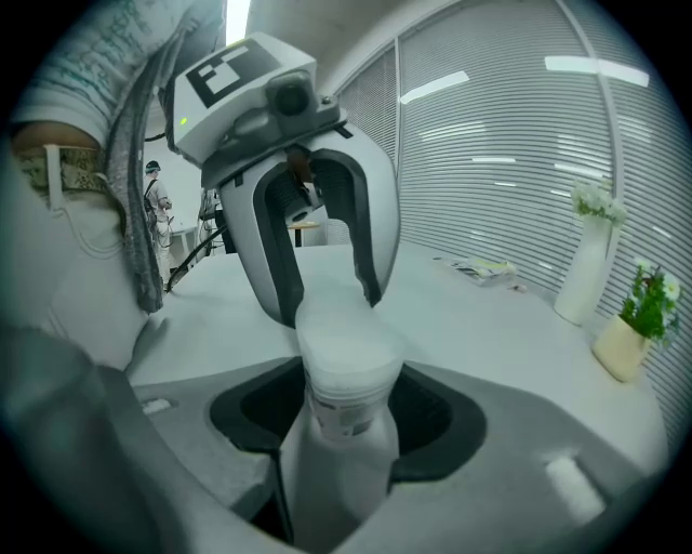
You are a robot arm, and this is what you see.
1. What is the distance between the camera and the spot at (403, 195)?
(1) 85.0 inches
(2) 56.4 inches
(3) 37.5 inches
(3) 37.5 inches
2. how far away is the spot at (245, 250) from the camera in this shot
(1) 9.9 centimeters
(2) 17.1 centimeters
(1) 9.9 centimeters
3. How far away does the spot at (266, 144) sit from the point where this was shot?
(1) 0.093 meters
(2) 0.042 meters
(1) 0.093 meters
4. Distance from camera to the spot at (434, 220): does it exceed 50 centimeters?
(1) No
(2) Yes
(2) Yes
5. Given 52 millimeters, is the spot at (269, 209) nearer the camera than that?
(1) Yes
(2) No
(2) No
